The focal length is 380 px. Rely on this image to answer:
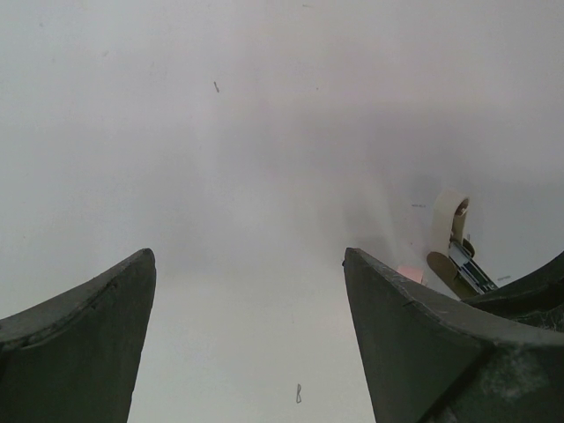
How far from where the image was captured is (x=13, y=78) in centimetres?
32.7

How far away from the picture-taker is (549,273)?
20.5 cm

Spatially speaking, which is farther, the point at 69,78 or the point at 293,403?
the point at 69,78

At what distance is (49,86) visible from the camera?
0.33 metres

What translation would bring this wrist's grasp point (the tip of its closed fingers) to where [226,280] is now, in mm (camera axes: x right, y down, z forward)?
(-31, 35, 143)

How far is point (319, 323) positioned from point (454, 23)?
0.38 metres

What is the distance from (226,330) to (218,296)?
26 millimetres

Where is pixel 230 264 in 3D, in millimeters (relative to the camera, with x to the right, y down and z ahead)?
(-41, 42, 297)

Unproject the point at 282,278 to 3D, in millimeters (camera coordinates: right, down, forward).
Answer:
(0, 52, 300)

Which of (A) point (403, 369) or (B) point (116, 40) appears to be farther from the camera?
(B) point (116, 40)

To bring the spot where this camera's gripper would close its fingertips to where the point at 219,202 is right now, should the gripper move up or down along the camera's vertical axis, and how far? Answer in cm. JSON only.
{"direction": "up", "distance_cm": 2.6}

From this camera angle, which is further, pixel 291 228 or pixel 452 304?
pixel 291 228

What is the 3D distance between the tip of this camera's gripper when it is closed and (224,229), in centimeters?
16.3

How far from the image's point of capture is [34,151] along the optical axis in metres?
0.30

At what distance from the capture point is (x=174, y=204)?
0.31 m

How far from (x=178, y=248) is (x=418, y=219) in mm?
207

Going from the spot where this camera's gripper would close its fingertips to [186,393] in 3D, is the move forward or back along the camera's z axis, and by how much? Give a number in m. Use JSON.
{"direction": "forward", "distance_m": 0.108}

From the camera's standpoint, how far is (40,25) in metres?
0.35

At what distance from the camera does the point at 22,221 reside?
280mm

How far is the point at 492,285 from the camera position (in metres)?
0.31

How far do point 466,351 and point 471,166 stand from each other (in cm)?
34.7

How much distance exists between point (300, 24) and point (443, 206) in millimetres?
257

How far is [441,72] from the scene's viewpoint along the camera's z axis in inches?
16.37

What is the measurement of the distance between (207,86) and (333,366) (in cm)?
26.8

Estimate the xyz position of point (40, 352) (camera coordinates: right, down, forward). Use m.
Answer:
(-0.044, 0.026, 0.066)

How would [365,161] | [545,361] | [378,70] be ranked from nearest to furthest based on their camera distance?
[545,361] → [365,161] → [378,70]

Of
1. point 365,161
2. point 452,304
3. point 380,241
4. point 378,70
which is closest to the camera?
point 452,304
